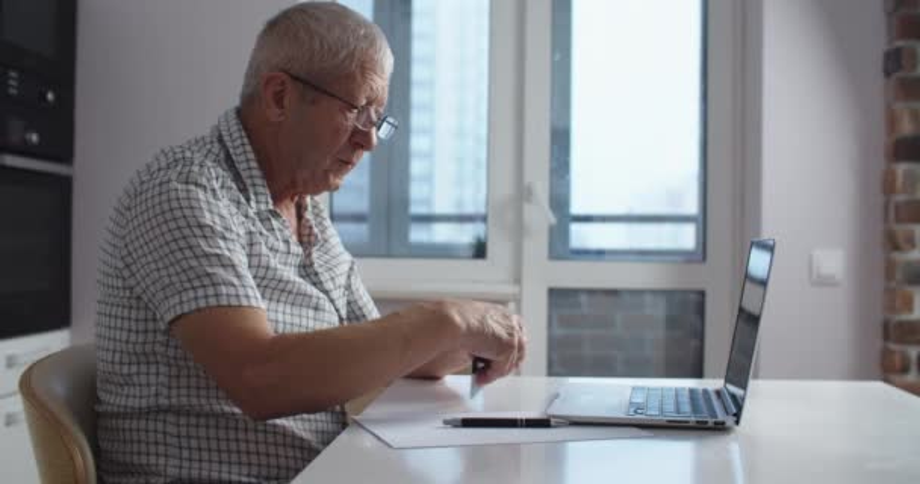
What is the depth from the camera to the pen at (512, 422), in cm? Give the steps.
Edge pixels: (442, 422), (567, 422)
Physical span across the line of sight ≈ 14.4 cm
Apparent span = 567 − 442 = 125 px
Focal length ≈ 910 px
Depth = focal length × physical span ÷ apparent span = 910 × 14.4 ÷ 125 = 104.8 cm
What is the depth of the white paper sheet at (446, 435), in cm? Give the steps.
Edge pixels: (368, 432), (650, 432)
Physical span across the line of sight ≈ 31.5 cm
Apparent span = 650 − 368 = 282 px
Depth = focal length × physical span ÷ apparent span = 910 × 31.5 ÷ 282 = 101.6 cm
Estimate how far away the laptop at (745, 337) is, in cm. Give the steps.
Edge pixels: (547, 415), (774, 238)
Physical span across the line of sight ≈ 37.2 cm
Apparent span = √((774 − 547)² + (415 − 238)²) = 288 px
Depth = focal length × physical span ÷ apparent span = 910 × 37.2 ÷ 288 = 117.5 cm
